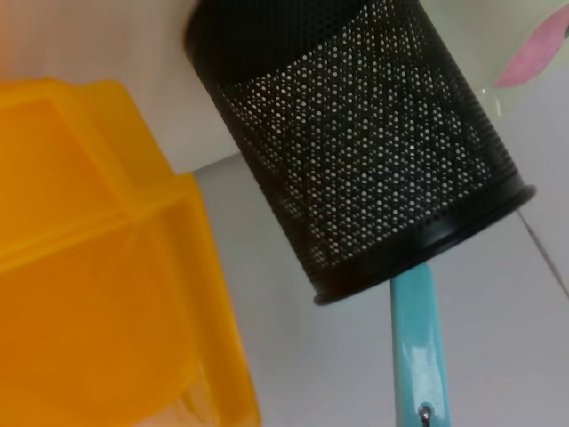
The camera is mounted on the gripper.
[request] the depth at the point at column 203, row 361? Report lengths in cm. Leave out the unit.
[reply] 13.5
